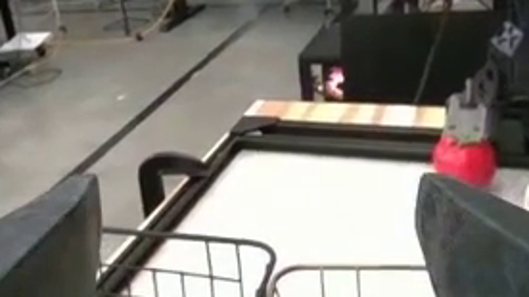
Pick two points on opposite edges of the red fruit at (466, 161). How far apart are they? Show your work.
Real size ≈ 6.7 cm
Endpoints: (434, 157), (495, 166)
Size in pixels = sqrt((495 - 434)^2 + (166 - 157)^2) = 62 px
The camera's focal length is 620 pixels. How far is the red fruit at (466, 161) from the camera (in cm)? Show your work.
Depth = focal length * real size / size in pixels = 620 * 6.7 / 62 = 67.0 cm
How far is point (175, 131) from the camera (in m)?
2.956
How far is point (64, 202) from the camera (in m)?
0.092
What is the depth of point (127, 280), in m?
0.655
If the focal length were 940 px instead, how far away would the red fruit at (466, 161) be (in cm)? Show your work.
Depth = focal length * real size / size in pixels = 940 * 6.7 / 62 = 101.6 cm
